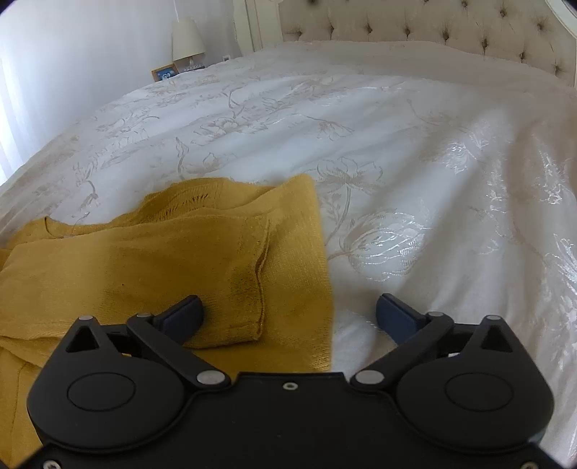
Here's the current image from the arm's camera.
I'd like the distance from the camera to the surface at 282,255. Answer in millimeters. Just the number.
140
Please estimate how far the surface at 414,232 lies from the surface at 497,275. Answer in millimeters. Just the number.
62
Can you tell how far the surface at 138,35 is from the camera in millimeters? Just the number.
1056
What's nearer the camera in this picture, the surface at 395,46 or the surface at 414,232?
surface at 414,232
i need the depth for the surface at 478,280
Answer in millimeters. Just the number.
126
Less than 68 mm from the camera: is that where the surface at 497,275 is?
no
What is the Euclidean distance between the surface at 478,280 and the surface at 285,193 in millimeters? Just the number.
133
